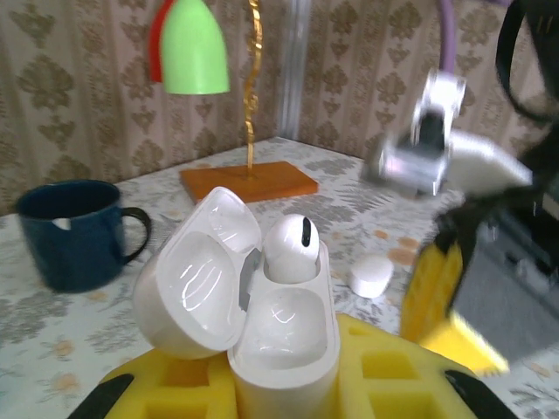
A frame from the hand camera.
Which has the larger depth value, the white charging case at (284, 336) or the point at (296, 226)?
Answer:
The point at (296, 226).
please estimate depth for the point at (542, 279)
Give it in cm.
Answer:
~15.5cm.
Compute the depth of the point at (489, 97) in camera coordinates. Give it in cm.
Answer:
~65.8cm.
